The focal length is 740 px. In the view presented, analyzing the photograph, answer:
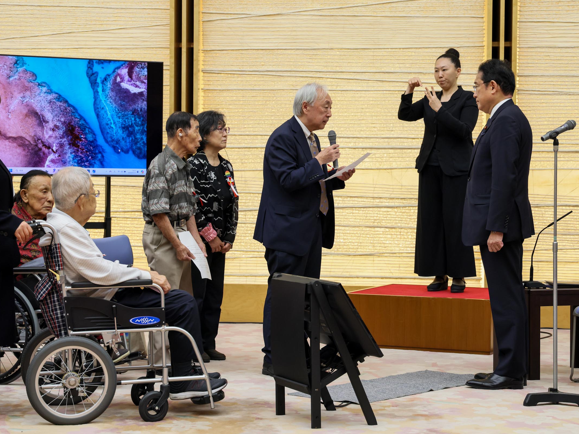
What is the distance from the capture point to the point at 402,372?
13.5 ft

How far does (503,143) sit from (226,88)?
303cm

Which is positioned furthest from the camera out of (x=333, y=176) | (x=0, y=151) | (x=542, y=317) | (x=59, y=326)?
(x=542, y=317)

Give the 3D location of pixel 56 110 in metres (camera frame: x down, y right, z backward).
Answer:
(-0.65, -1.43, -4.47)

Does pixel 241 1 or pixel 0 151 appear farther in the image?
pixel 241 1

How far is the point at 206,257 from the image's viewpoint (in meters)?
4.48

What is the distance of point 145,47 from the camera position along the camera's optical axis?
6.09m

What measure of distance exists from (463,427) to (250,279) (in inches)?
133

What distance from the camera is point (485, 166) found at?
12.3ft

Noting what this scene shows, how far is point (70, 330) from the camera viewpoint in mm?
2965

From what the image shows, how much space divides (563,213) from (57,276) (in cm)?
434

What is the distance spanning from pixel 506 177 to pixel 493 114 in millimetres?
359

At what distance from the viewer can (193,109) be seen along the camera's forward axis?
609cm

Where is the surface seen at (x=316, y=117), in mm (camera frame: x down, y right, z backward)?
(-533, 145, -3961)

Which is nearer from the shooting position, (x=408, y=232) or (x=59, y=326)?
(x=59, y=326)

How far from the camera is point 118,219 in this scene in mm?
6195

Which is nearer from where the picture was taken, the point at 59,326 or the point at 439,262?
the point at 59,326

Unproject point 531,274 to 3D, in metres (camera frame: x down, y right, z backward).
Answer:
(0.33, 1.39, -4.29)

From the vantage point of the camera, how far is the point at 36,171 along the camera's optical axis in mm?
4213

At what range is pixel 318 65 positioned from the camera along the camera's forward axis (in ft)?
20.0

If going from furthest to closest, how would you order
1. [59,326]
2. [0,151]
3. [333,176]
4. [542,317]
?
1. [542,317]
2. [0,151]
3. [333,176]
4. [59,326]

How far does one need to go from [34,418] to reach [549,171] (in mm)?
4441

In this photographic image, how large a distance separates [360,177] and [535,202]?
142 centimetres
